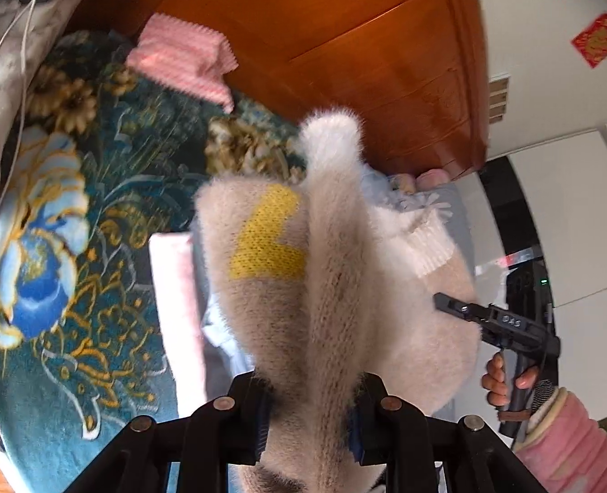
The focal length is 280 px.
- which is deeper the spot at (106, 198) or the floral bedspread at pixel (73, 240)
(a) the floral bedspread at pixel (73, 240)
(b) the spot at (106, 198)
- b
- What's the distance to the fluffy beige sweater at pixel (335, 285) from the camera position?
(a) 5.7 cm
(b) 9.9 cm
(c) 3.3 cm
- b
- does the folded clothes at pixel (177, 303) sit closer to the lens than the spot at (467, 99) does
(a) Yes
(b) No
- a
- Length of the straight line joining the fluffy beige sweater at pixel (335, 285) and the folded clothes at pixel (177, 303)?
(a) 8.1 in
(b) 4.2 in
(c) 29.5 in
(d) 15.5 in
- a
